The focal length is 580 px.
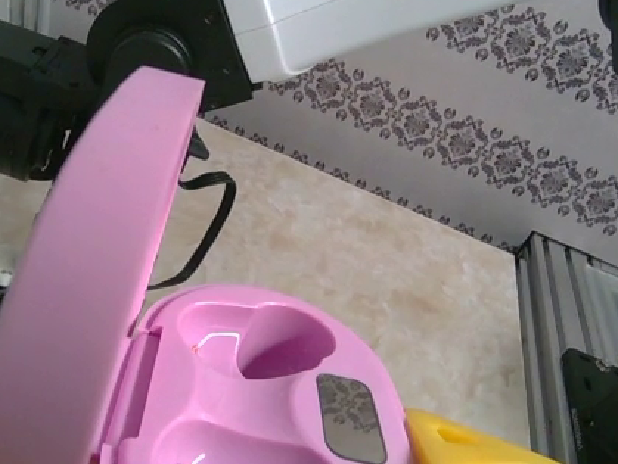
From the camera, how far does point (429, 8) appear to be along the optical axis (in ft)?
0.797

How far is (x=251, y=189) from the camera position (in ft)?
2.043

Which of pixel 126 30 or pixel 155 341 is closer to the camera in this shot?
pixel 155 341

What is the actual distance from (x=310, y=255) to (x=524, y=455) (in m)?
0.491

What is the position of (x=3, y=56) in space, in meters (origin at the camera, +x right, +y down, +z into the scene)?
(-0.136, -0.078, 0.247)

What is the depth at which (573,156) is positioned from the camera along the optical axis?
0.700m

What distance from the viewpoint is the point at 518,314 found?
60.9 cm

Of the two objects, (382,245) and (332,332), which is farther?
(382,245)

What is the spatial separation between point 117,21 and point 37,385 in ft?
0.691

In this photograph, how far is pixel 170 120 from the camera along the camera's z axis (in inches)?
2.60

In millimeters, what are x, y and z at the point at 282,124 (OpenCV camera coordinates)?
(-36, -142, 768)

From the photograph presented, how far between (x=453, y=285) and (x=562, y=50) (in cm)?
28.2

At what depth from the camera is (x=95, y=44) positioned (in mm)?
235

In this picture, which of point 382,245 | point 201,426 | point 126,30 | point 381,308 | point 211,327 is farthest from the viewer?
point 382,245

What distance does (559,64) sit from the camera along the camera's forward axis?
653 millimetres

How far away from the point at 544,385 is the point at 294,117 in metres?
0.431

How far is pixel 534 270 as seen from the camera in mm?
701
